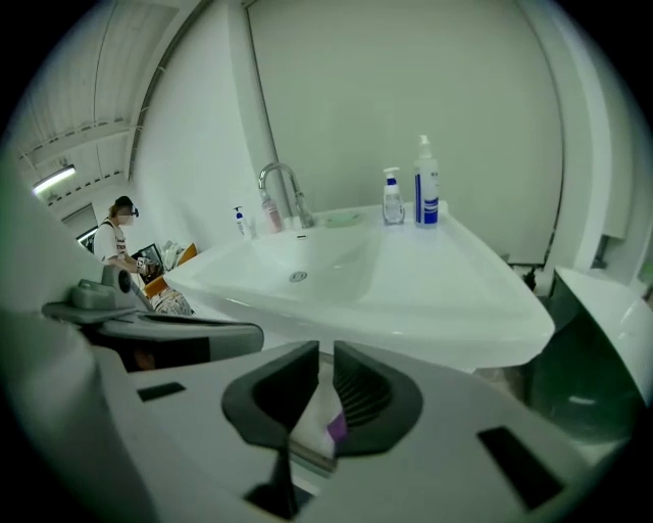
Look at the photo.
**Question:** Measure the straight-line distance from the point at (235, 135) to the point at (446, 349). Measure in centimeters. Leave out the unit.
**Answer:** 100.9

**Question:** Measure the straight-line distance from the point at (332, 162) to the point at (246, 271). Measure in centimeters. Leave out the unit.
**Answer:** 63.3

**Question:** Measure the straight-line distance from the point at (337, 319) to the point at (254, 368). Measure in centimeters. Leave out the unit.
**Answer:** 9.9

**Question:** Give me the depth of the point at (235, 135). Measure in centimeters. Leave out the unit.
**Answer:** 55.9

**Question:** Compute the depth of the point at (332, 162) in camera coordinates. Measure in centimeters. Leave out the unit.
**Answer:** 65.7

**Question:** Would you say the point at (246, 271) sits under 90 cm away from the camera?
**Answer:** Yes

